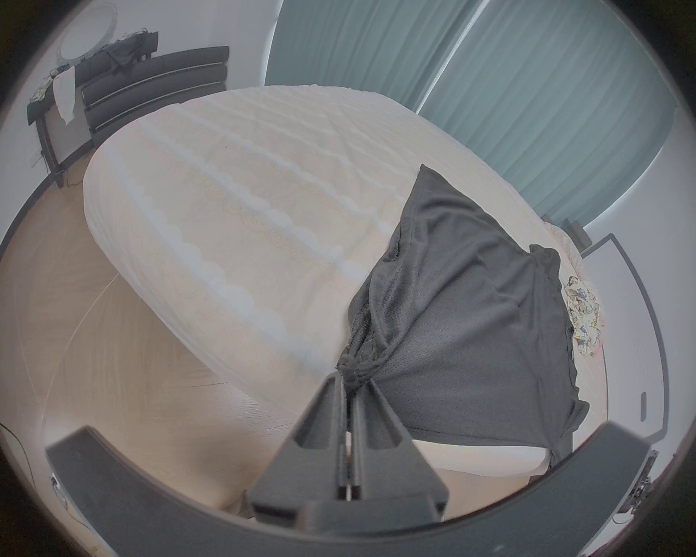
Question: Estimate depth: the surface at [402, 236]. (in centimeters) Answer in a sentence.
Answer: The camera is 20.5 centimeters from the surface at [402, 236].

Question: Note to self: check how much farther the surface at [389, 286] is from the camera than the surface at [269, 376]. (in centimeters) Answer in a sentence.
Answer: It's 5.2 centimeters deeper.

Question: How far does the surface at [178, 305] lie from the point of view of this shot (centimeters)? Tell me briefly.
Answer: Roughly 11.0 centimeters.

